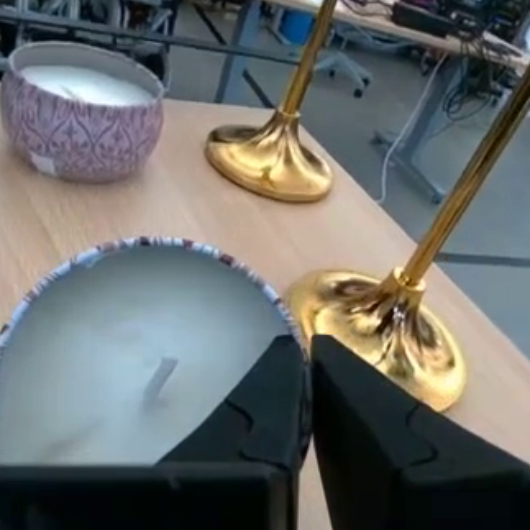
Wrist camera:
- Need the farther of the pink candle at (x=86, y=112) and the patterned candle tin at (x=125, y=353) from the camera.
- the pink candle
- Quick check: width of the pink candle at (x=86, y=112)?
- 0.059 m
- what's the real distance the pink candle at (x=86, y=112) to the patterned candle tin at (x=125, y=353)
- 0.111 m
